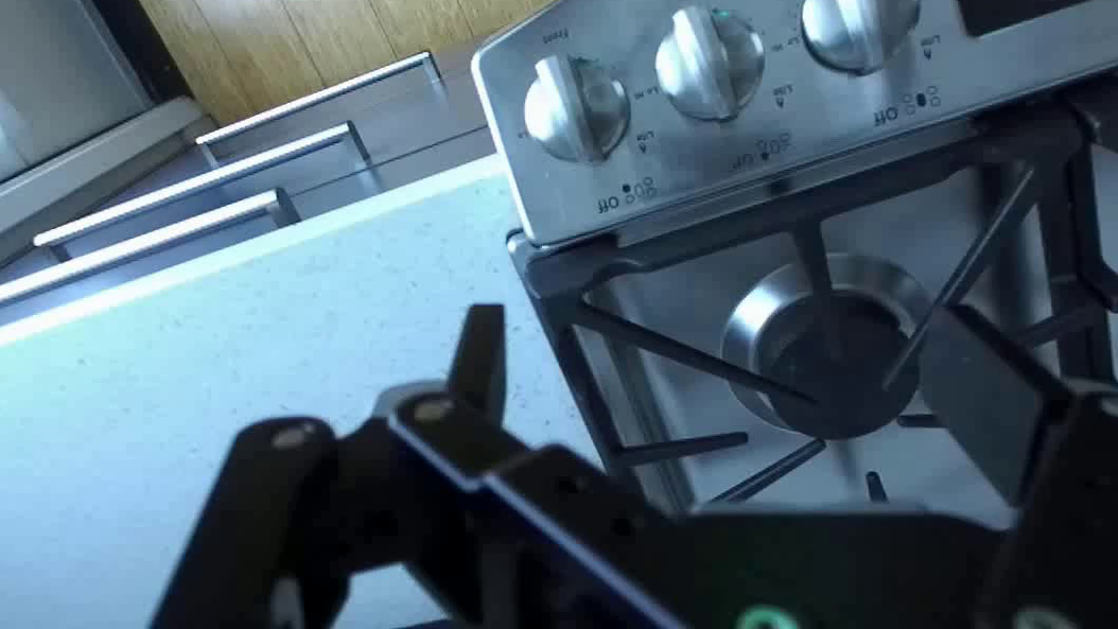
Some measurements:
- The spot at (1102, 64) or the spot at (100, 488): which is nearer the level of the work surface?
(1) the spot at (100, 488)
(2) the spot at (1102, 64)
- 1
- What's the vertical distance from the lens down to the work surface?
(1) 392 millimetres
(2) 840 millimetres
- 1
